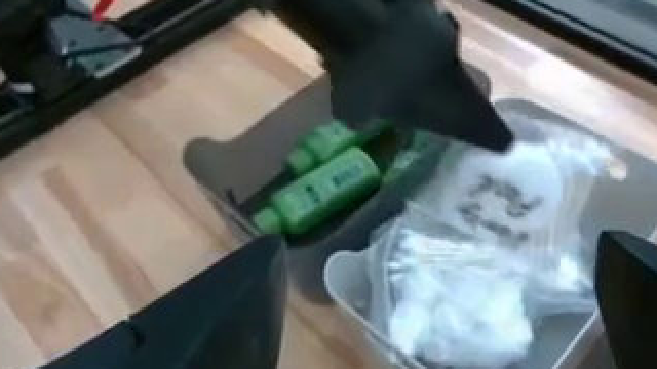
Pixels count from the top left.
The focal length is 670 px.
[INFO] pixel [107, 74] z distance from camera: 644 millimetres
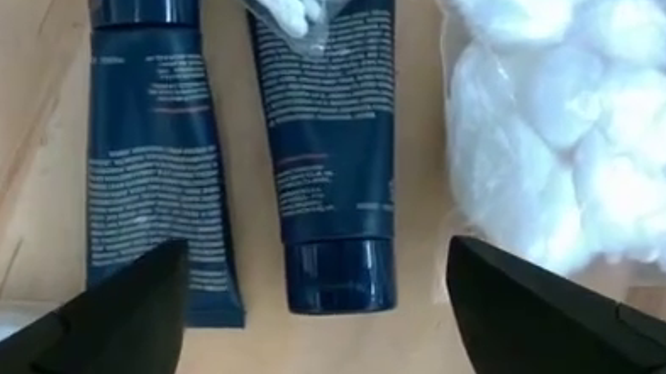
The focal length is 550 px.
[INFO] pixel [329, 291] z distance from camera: 136 millimetres
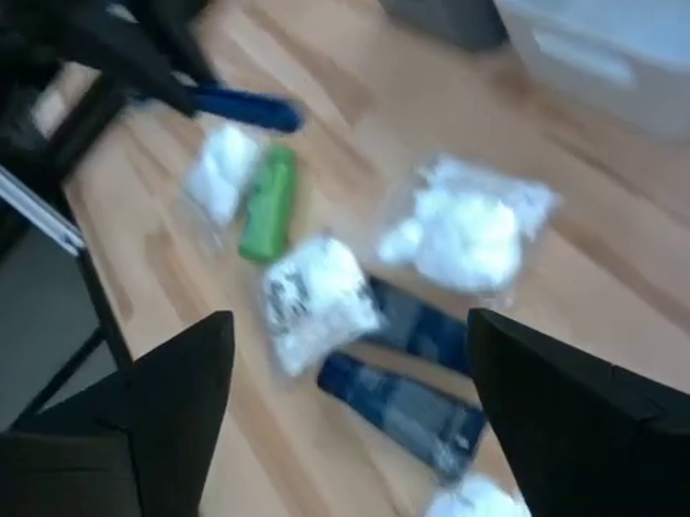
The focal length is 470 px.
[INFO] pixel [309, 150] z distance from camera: 394 millimetres
